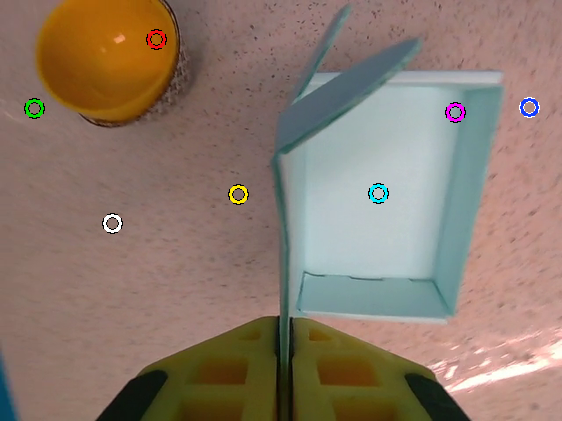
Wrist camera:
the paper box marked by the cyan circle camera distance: 233 millimetres.
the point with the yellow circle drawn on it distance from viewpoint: 311 millimetres.
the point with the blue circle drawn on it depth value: 244 millimetres.
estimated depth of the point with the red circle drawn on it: 285 millimetres.
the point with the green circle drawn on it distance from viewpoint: 389 millimetres.
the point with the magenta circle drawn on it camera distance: 200 millimetres.
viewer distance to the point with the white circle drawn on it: 354 millimetres.
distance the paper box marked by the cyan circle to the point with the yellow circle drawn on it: 131 millimetres.
